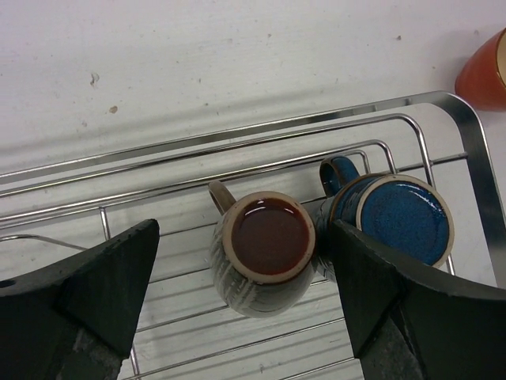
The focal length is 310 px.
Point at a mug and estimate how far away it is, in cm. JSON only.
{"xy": [264, 237], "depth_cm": 13.3}
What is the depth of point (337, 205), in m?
0.162
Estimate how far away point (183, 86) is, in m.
0.243
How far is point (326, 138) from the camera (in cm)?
25.5
